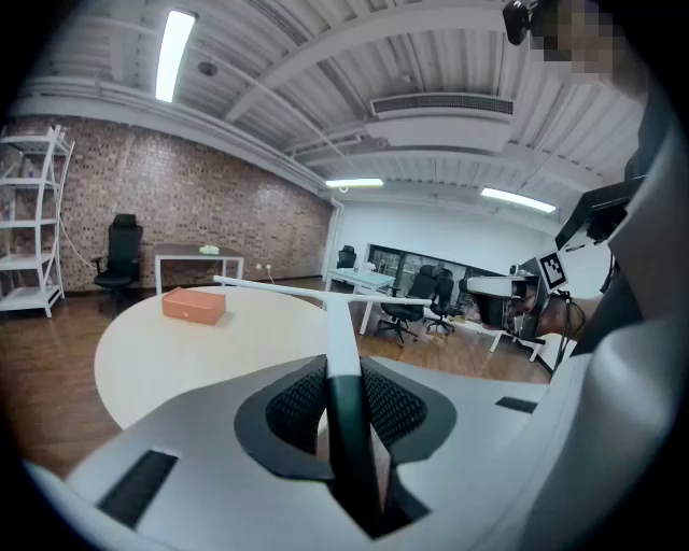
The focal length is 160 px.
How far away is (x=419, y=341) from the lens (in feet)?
7.47

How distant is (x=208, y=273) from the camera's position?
236.3 centimetres

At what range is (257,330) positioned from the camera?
57.5 cm

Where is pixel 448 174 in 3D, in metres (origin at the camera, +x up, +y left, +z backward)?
(2.003, -2.100, -2.640)

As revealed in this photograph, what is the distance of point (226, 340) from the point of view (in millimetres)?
465

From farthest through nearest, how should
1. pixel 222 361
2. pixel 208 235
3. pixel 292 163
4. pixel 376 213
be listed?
1. pixel 376 213
2. pixel 292 163
3. pixel 208 235
4. pixel 222 361

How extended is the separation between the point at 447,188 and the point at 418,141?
208.5 cm

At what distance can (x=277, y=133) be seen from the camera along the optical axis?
89.79 inches

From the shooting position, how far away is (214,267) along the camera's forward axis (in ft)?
8.01

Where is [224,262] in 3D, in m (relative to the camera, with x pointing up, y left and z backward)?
(0.215, 2.144, -2.524)

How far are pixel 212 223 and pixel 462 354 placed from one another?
4.53 metres

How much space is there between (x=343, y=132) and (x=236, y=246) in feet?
8.60

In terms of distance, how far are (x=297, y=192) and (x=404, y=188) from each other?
2.55 metres

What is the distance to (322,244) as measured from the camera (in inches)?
190.22

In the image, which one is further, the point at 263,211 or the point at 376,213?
the point at 376,213

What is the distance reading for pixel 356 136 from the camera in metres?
1.77

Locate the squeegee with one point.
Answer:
(338, 323)

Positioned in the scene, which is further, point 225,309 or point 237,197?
point 237,197
